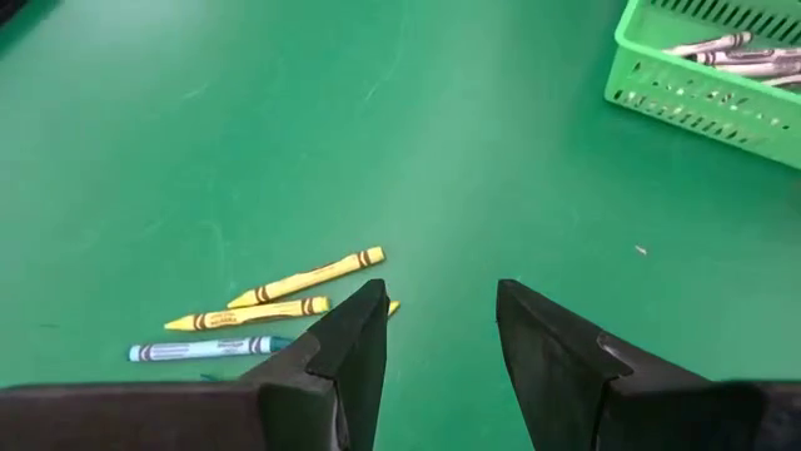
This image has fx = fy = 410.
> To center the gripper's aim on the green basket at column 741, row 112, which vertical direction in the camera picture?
up
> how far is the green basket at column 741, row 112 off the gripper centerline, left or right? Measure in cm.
right 18.4 cm
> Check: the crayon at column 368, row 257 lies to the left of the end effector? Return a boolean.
true
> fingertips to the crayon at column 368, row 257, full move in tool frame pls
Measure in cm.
left 3.2 cm; down 4.4 cm; forward 12.8 cm
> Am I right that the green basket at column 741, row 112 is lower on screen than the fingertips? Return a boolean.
false
